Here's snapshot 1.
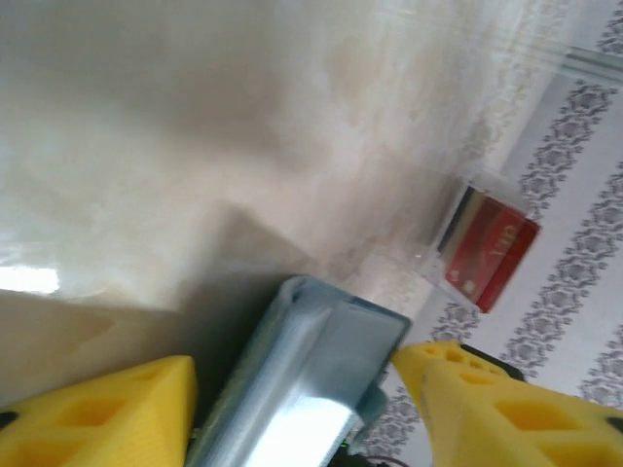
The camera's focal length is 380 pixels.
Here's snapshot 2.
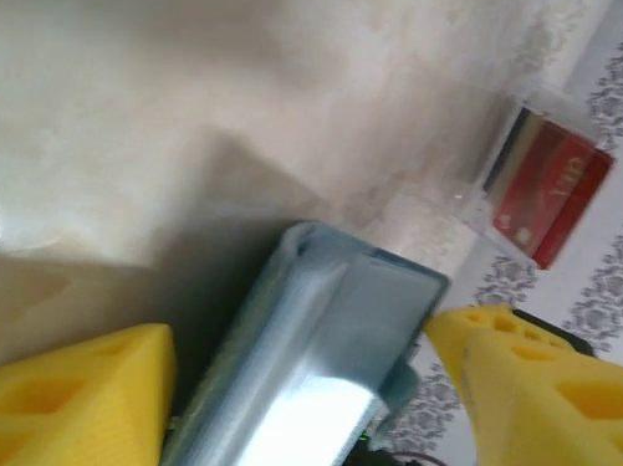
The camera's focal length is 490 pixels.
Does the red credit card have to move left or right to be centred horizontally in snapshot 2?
left
